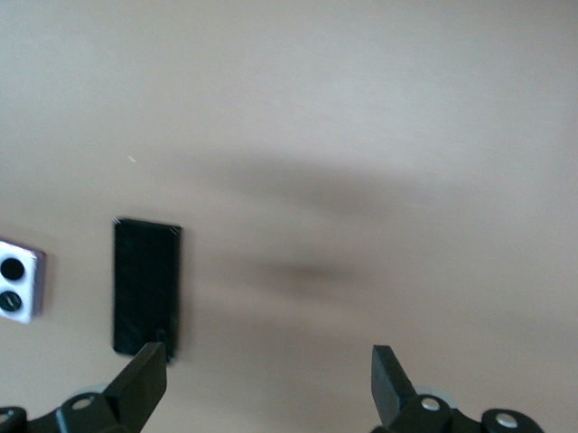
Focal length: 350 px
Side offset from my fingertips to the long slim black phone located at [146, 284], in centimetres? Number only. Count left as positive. +14.3
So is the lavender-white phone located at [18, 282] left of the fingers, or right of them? left
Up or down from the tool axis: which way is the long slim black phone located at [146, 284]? down
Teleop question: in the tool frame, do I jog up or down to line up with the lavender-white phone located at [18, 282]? down
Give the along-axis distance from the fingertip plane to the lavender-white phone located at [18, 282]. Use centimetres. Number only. 21.8
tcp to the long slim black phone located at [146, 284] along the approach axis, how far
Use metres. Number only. 0.201
